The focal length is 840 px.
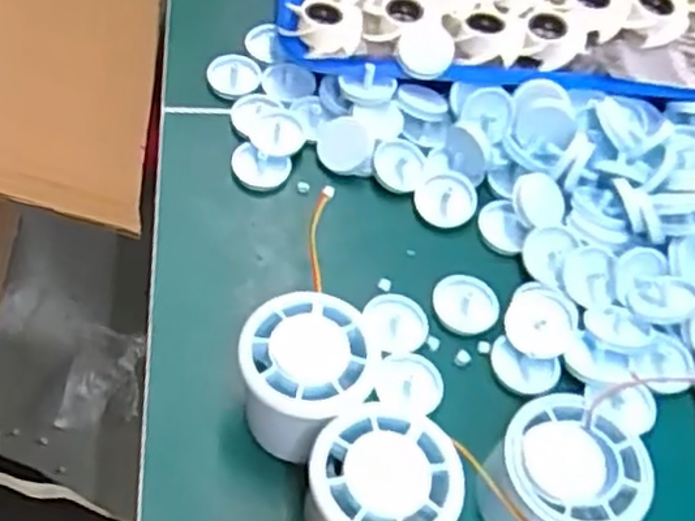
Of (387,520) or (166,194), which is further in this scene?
(166,194)

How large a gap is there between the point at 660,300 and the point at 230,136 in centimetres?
23.5

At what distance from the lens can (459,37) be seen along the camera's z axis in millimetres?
485

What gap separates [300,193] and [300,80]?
0.270 ft

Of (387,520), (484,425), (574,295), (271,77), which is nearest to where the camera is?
(387,520)

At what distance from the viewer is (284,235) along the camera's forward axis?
1.449 ft

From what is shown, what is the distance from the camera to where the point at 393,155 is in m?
0.47

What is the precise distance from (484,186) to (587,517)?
0.645 feet

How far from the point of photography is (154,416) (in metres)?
0.39

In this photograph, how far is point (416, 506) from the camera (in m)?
0.32

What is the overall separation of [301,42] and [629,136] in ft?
0.59

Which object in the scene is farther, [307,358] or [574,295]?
[574,295]

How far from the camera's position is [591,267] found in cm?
44.3

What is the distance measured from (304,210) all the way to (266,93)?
0.08m

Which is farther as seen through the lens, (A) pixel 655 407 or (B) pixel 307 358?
(A) pixel 655 407

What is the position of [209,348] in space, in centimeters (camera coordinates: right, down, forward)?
(-6.8, 4.3, 40.4)

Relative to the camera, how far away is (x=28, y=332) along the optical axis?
1.13 metres

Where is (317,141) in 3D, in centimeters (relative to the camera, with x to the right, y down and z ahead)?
(-1.8, -6.7, 46.8)

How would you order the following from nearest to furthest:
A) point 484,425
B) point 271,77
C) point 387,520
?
1. point 387,520
2. point 484,425
3. point 271,77

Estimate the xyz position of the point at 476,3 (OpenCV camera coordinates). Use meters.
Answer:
(0.073, -0.150, 0.503)

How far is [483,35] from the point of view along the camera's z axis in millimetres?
483

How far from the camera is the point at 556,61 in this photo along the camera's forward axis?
0.49 m

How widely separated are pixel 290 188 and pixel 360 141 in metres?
0.05
